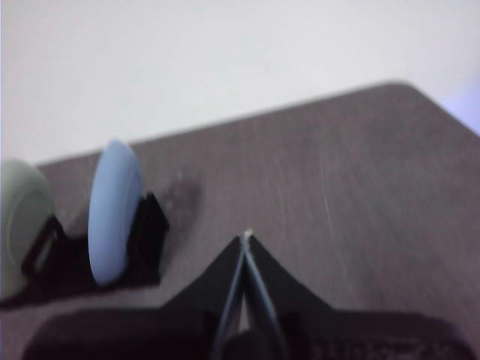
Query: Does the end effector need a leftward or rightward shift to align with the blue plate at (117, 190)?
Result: left
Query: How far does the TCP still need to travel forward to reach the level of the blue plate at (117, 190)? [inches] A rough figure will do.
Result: 9
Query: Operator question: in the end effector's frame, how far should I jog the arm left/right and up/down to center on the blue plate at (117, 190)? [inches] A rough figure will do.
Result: left by 6; down by 3
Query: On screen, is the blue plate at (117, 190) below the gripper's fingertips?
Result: no
